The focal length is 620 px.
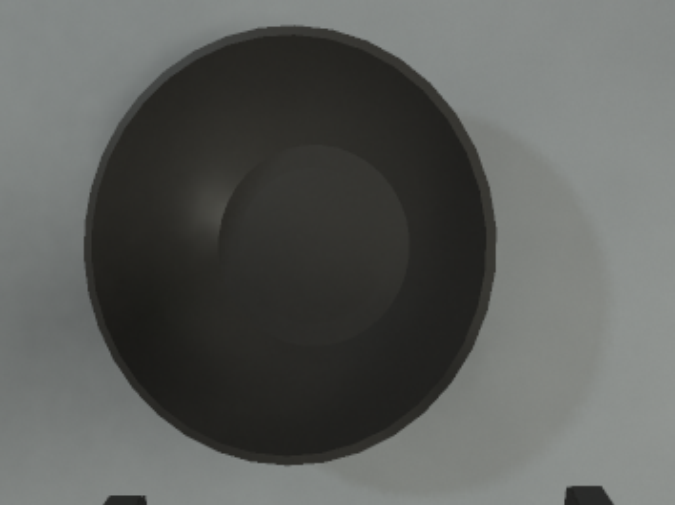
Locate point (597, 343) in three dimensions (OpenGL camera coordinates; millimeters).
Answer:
(90, -32, -207)

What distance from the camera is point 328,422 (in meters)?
0.207

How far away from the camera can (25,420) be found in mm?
275

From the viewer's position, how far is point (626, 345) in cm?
20.5

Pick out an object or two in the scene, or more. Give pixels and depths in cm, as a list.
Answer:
- bowl (290, 244): 23.5 cm

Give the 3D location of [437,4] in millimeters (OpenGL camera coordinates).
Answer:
(37, 91, -223)

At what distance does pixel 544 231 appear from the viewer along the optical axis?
0.696 feet

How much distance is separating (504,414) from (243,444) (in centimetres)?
9.1

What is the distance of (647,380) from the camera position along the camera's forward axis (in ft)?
0.665

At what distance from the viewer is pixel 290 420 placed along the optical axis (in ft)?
0.696

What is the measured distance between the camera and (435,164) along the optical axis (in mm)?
202

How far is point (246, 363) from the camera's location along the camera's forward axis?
231 millimetres
